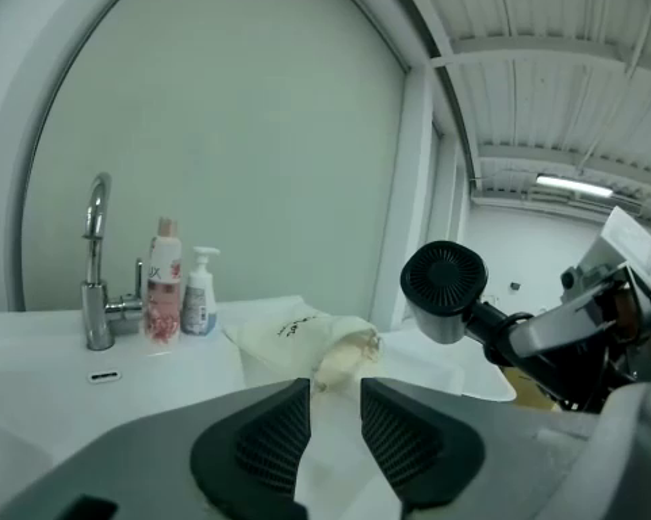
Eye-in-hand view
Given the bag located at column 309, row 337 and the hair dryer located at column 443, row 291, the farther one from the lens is the bag.
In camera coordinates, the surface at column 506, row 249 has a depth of 118.0 inches.
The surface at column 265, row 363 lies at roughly 13.2 inches from the camera.
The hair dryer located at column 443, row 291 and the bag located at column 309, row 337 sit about 9.5 inches from each other.
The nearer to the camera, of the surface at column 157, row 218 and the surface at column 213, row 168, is the surface at column 157, row 218.
